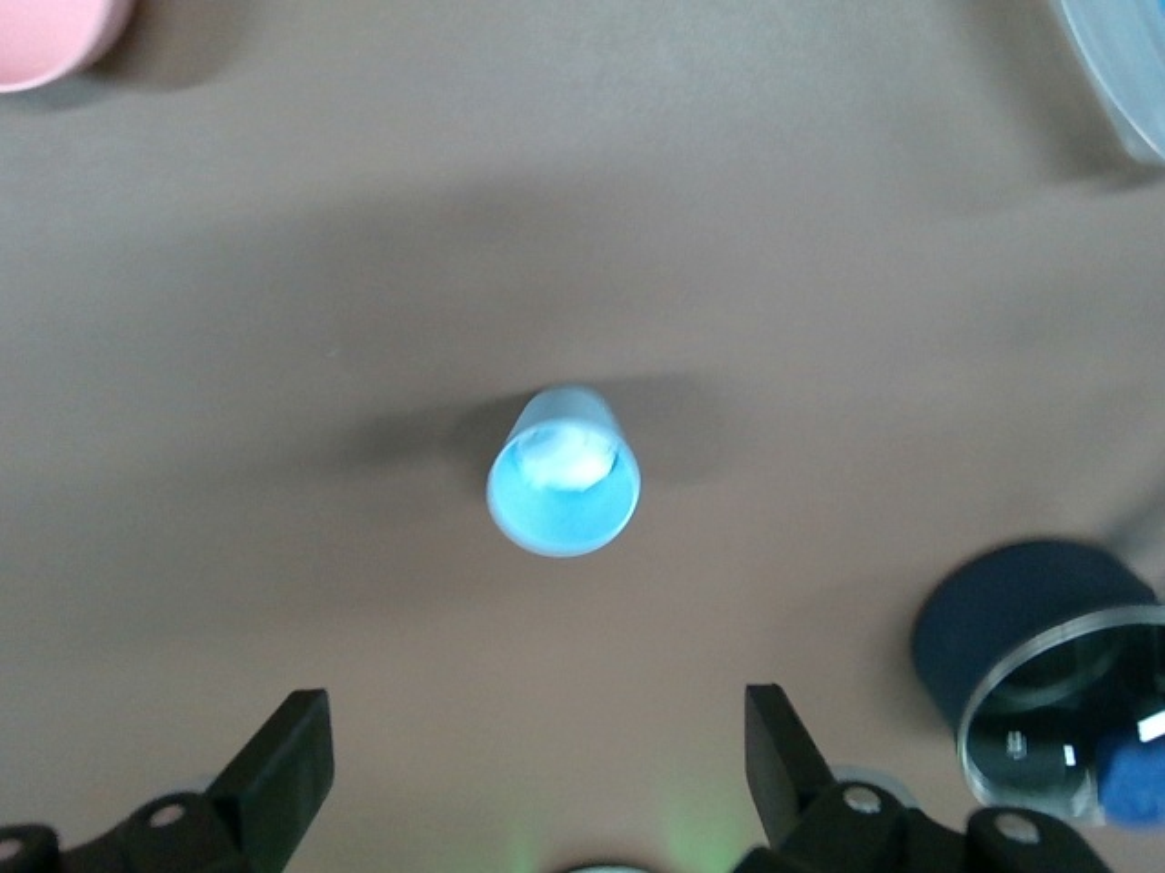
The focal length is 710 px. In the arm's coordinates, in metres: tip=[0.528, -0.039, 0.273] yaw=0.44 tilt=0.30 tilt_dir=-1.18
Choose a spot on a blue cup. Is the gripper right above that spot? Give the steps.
Blue cup: at (565, 477)
Going straight down, the gripper lands at: (570, 350)
Error right in the image ≈ -0.004 m
Error up in the image ≈ -0.070 m
Image right, in the arm's axes = (cos(yaw), sin(yaw)) = (cos(0.44), sin(0.44)) = (0.905, 0.426)
Image up, in the arm's axes = (-sin(yaw), cos(yaw)) = (-0.426, 0.905)
Move = error right × image right + error up × image up = -0.004 × (0.905, 0.426) + (-0.070) × (-0.426, 0.905) = (0.026, -0.065) m
New position = tip + move = (0.528, -0.039) + (0.026, -0.065) = (0.554, -0.104) m
Length of the move = √(0.026² + (-0.065)²) = 0.070 m
Lined up (within 0.02 m)? 0.070 ≥ 0.02, so no
